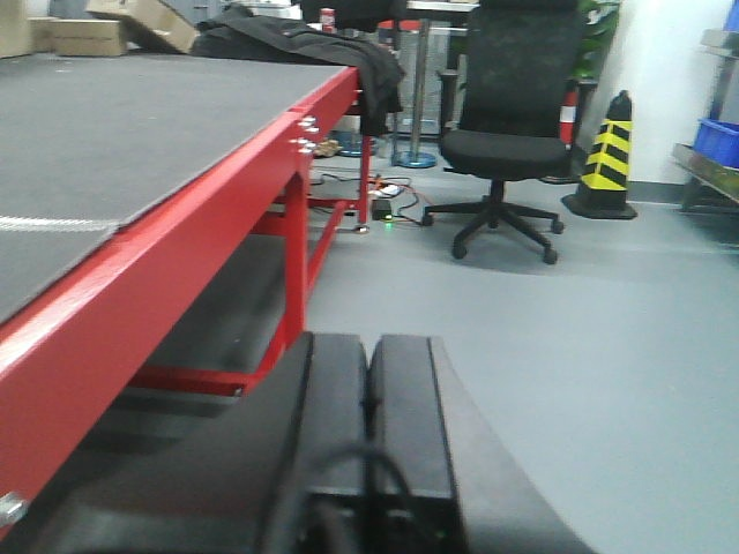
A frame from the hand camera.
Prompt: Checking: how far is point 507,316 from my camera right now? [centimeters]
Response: 194.5 centimeters

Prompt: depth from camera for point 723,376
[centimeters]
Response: 167.5 centimeters

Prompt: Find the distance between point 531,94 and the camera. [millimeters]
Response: 2486 millimeters

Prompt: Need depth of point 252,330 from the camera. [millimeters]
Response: 1805 millimeters

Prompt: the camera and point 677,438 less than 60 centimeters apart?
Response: no

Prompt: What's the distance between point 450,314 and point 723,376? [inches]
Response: 31.9 inches

